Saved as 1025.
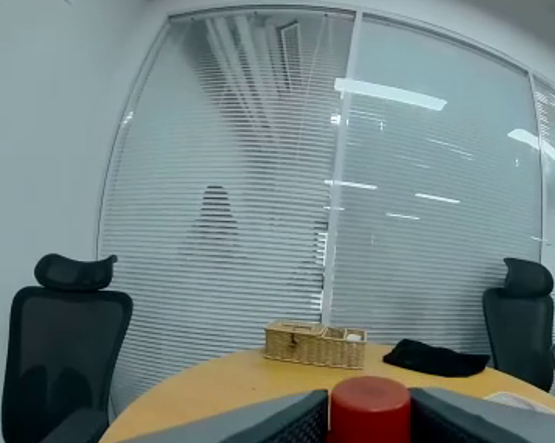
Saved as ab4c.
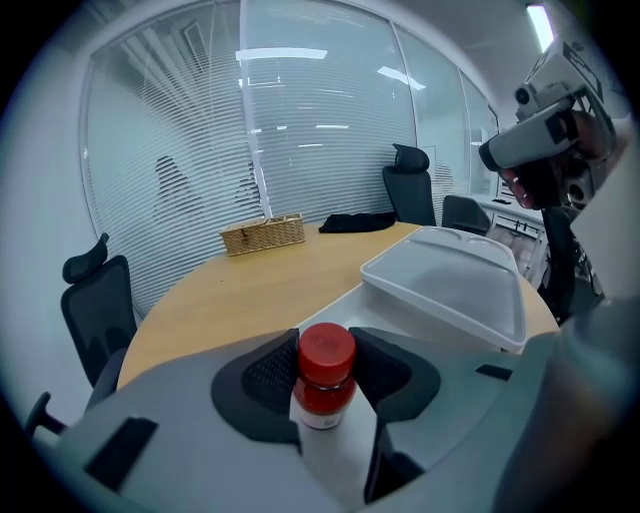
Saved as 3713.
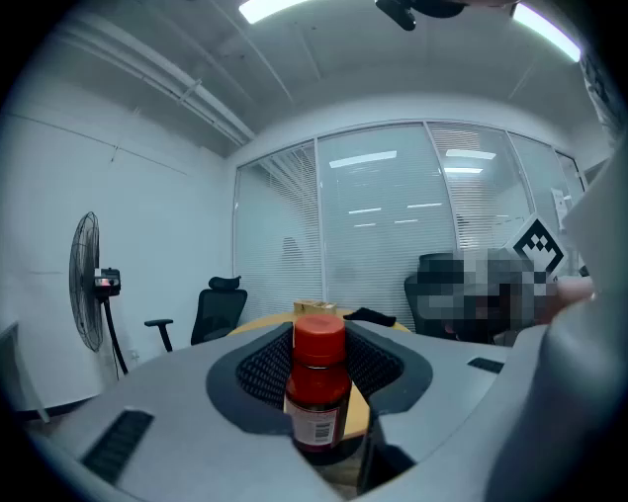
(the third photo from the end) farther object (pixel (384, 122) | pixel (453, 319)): pixel (384, 122)
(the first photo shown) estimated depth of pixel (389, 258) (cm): 81.8
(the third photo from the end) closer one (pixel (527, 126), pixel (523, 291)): pixel (523, 291)
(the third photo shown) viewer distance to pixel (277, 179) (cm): 144.1
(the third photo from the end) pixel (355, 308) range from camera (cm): 80.7
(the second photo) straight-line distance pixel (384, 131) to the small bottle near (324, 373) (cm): 112.0
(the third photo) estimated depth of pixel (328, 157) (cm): 126.0
